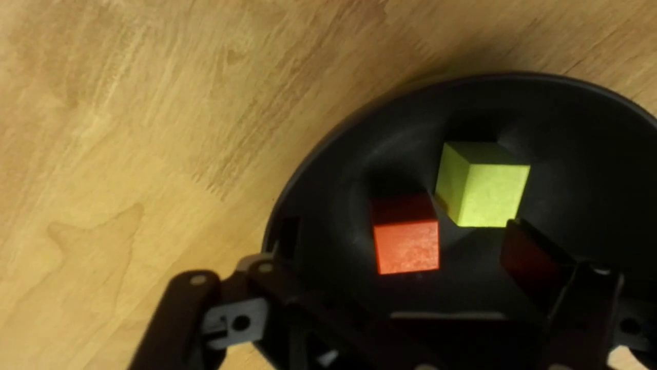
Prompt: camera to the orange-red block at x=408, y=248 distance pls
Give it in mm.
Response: 187mm.

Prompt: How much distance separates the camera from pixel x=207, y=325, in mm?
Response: I'd say 97mm.

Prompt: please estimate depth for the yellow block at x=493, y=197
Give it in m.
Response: About 0.177m from the camera.

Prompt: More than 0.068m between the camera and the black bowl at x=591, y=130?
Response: Yes

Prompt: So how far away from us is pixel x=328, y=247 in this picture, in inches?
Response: Depth: 8.2in.

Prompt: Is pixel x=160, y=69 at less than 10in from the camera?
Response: Yes

